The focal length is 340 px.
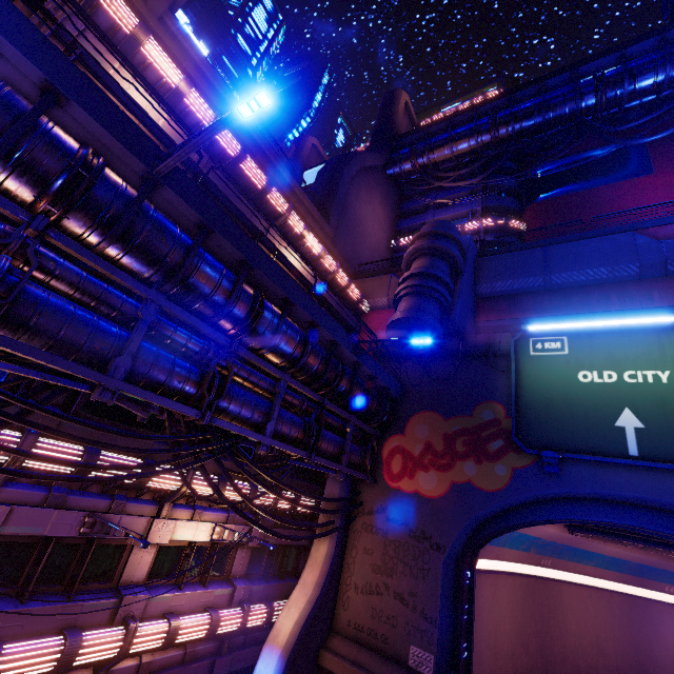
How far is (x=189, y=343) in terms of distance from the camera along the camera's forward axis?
984 cm

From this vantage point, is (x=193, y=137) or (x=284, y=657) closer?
(x=193, y=137)

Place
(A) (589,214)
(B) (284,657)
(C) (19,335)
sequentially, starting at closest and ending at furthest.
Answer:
(C) (19,335) < (B) (284,657) < (A) (589,214)

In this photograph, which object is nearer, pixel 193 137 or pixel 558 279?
pixel 193 137

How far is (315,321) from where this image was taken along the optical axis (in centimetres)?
1208

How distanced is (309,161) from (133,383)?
51.7m

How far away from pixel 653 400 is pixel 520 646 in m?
21.0

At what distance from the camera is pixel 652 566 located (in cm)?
2969

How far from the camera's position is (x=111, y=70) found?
37.7 ft

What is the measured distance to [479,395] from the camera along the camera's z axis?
16312 millimetres

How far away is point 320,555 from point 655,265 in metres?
21.0

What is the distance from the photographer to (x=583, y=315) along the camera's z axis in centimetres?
1759

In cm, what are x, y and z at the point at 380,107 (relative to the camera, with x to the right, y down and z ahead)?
(546, -2861, 4209)

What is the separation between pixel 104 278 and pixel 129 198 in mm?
5311

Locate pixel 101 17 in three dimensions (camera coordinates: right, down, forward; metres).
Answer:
(-7.95, -10.80, 11.38)

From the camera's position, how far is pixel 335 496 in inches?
624

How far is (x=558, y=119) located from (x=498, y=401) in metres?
29.2

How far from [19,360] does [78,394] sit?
357cm

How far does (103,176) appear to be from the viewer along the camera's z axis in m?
6.90

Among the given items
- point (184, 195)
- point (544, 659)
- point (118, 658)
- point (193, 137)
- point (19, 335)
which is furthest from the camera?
point (544, 659)

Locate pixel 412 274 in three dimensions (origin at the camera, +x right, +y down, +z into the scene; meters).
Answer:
(3.85, -3.20, 17.22)

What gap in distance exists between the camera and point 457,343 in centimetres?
1775
